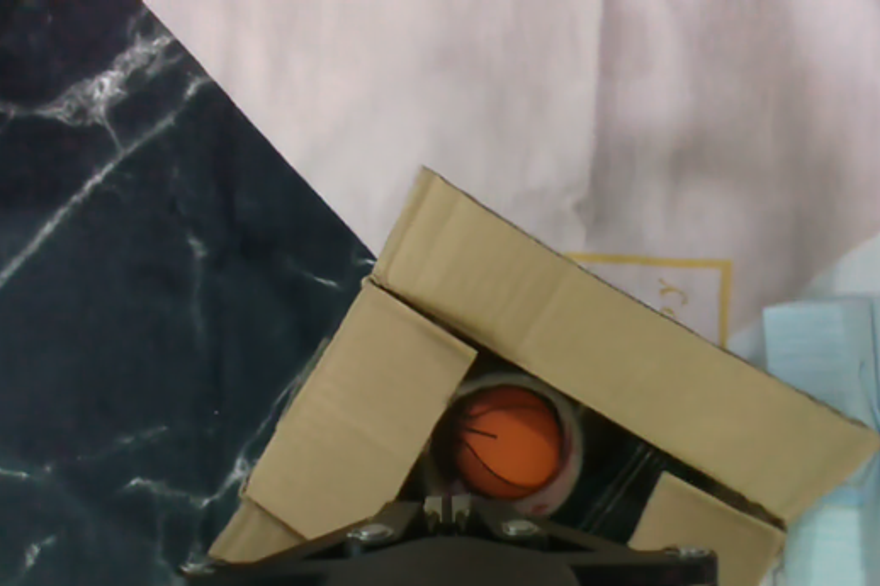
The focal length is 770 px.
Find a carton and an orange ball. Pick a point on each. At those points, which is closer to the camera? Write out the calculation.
Carton: at (473, 291), depth ≈ 31.1 cm
Orange ball: at (510, 430), depth ≈ 40.4 cm
Compare the depths: 31.1 < 40.4
Answer: carton
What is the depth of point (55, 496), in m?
0.471
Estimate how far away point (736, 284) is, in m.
0.456
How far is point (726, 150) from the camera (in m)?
0.456
